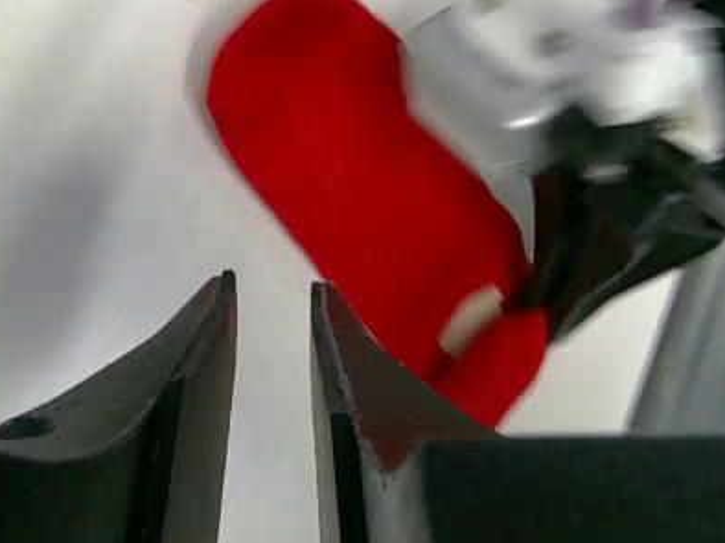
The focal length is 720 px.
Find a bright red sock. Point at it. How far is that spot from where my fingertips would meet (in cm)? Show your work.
Where the fingertips would meet: pixel (272, 295), depth ~ 14.9 cm
Bright red sock: pixel (387, 212), depth ~ 28.6 cm
Ahead = object depth - fingertip depth = 28.6 - 14.9 = 13.7 cm
Right of the fingertips ~ 4.0 cm
Down from the fingertips ~ -1.6 cm
Distance = sqrt(ahead**2 + right**2 + down**2) = sqrt(13.7**2 + 4.0**2 + (-1.6)**2) = 14.4 cm
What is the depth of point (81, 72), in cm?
24.6
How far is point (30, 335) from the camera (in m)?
0.23
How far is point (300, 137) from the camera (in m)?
0.27
